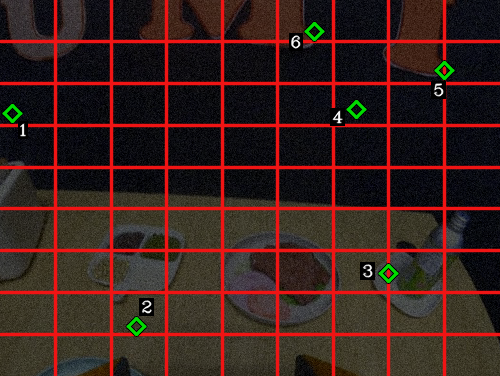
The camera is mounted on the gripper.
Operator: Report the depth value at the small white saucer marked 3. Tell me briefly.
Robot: Close to 51.0 centimeters.
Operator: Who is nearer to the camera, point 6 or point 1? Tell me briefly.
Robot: It looks like point 6 is nearer.
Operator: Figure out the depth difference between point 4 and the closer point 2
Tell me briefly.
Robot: Depth difference is 26.0 centimeters.
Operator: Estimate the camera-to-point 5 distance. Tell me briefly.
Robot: The camera is 57.1 centimeters from point 5.
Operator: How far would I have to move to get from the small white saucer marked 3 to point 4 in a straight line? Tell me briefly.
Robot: The distance is about 39.3 centimeters.
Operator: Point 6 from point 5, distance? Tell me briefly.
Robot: About 31.3 centimeters apart.
